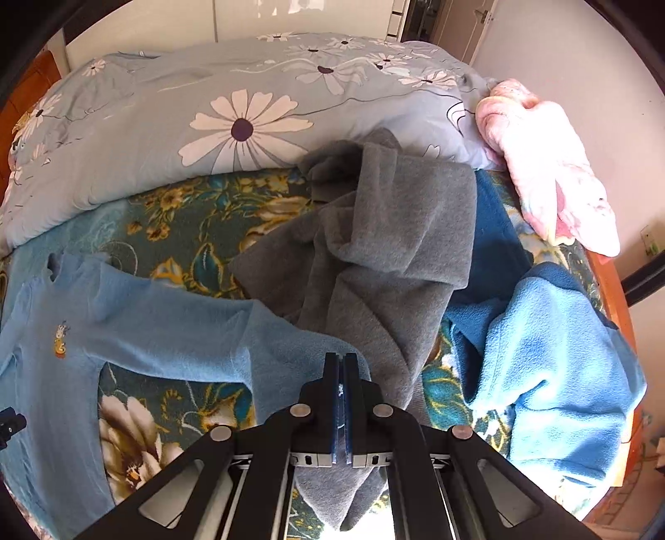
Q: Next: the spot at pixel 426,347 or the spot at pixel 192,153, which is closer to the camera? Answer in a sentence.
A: Of the spot at pixel 426,347 and the spot at pixel 192,153, the one in front from the camera's view is the spot at pixel 426,347.
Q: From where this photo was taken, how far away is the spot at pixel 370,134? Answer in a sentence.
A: The distance between the camera and the spot at pixel 370,134 comes out to 0.283m.
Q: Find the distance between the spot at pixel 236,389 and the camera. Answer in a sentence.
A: The picture puts the spot at pixel 236,389 at a depth of 0.213m.
